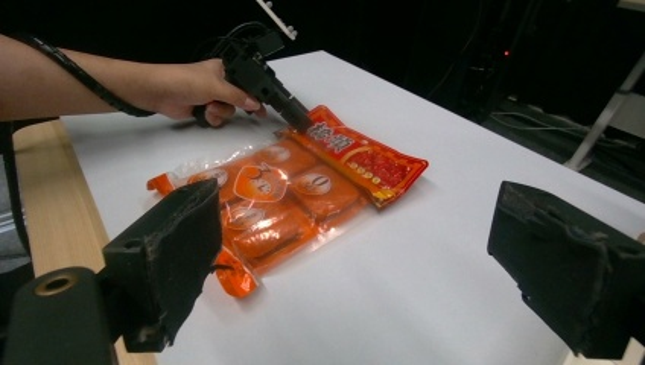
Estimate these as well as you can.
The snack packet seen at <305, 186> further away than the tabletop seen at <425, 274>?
yes
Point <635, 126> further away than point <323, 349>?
yes
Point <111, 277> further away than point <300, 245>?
no
